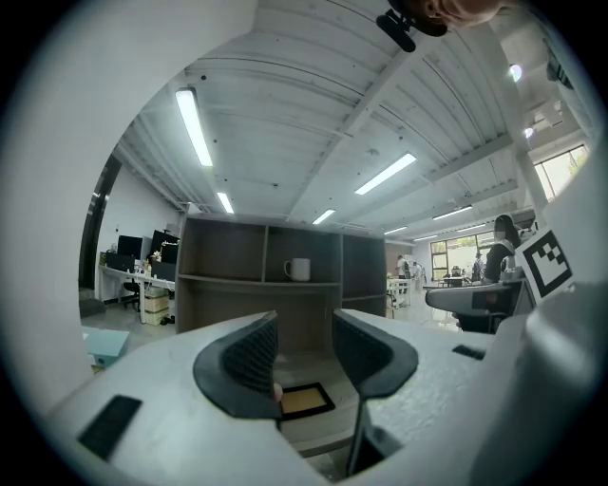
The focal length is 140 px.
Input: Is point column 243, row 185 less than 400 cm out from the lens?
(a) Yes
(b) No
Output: a
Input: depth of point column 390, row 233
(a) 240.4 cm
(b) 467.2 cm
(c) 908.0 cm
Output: b
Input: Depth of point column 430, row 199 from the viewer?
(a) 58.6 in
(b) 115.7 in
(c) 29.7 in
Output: b
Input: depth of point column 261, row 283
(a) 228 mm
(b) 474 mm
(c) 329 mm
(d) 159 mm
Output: b
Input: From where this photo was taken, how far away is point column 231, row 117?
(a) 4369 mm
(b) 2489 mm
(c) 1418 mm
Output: c
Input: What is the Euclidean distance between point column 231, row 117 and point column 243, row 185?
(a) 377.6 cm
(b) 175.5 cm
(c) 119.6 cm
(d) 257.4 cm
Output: b
